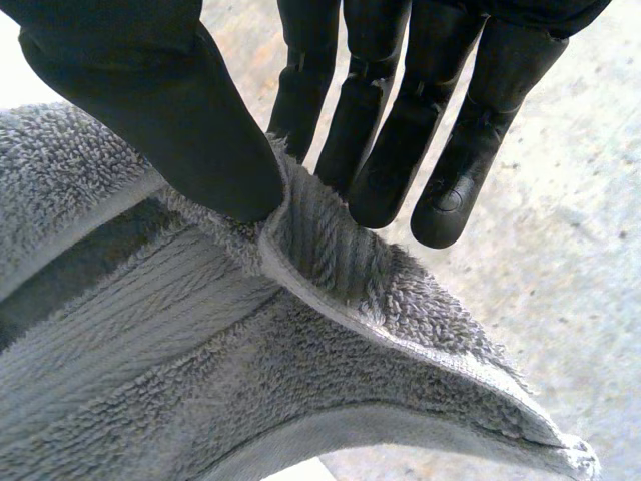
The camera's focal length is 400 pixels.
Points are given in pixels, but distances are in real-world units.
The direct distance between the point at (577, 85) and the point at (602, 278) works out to 30.3 cm.
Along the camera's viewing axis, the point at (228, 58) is 79.9 cm out.
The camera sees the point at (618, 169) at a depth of 59.0 cm.
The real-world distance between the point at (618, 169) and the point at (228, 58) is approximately 71.8 cm.
